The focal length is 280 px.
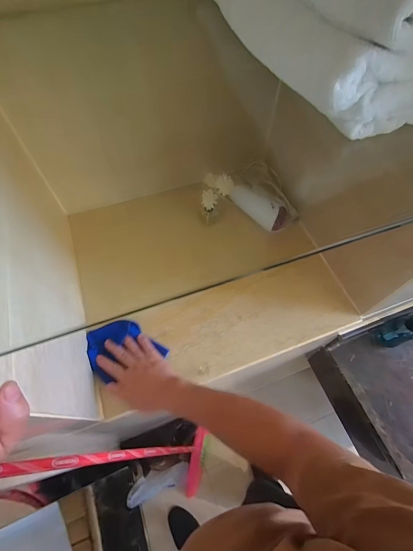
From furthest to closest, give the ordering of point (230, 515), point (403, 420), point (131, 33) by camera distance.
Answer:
1. point (403, 420)
2. point (131, 33)
3. point (230, 515)

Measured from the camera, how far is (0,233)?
379mm

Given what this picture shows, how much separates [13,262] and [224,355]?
1.357ft

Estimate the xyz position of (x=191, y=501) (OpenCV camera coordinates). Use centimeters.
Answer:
(-6.1, 94.6, 118.4)

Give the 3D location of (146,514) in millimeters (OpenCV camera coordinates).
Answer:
(-246, 976, 1156)

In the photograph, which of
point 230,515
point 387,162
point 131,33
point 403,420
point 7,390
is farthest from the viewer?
point 403,420

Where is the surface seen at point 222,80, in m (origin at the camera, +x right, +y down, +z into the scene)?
(0.040, -0.473, 0.686)

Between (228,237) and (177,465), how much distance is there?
3.422 ft

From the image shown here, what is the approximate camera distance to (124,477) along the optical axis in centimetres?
119.9

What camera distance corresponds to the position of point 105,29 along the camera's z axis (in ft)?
2.03

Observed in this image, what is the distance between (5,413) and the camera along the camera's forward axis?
0.25 meters

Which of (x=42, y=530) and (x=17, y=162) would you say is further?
(x=42, y=530)

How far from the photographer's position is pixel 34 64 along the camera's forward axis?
59.8 cm

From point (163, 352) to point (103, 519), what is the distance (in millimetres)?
1049

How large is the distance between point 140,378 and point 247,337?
0.24m

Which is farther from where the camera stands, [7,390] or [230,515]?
[230,515]

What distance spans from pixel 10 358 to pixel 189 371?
0.34 meters

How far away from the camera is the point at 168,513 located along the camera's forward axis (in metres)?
1.17

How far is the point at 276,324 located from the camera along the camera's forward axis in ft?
2.11

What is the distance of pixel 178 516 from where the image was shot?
3.816 ft

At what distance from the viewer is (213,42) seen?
25.42 inches

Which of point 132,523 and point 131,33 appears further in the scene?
point 132,523

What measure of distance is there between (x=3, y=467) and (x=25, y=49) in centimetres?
78.6
